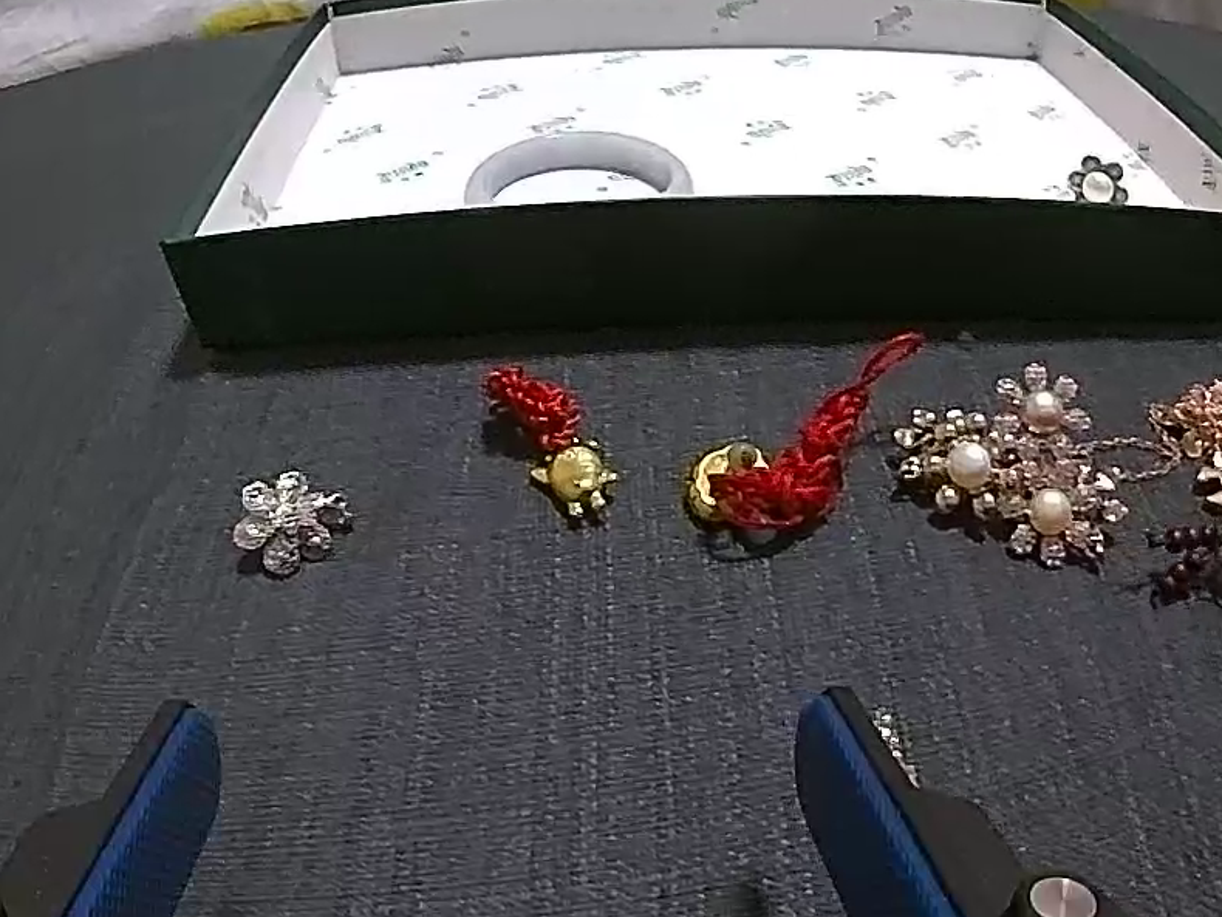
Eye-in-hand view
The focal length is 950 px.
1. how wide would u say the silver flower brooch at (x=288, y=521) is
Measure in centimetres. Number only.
2.2
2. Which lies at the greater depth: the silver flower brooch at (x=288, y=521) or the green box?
green box
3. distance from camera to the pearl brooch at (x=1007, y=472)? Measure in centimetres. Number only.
17.3
